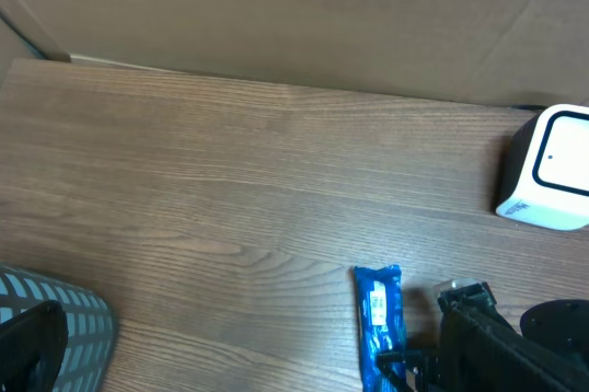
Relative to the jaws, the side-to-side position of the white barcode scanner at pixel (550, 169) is 33.3 centimetres right.
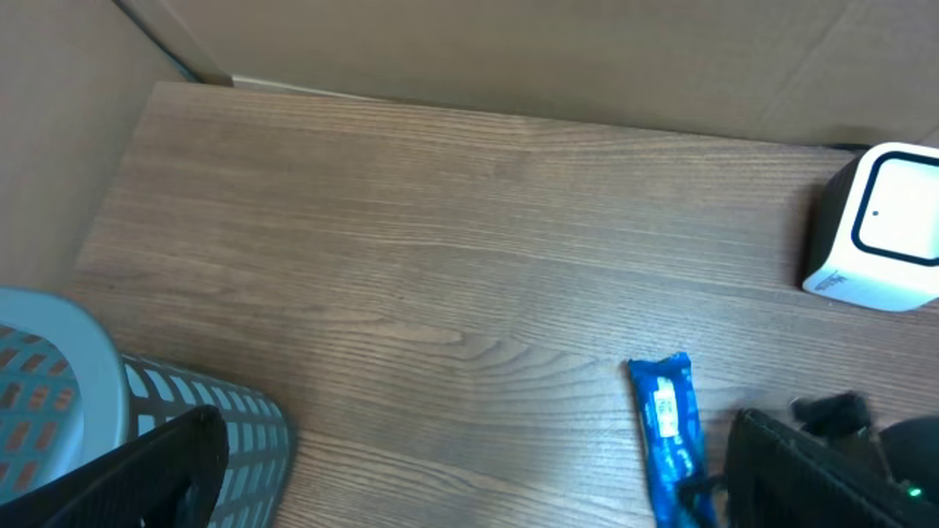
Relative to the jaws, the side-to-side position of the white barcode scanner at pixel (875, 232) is 33.3 centimetres right.
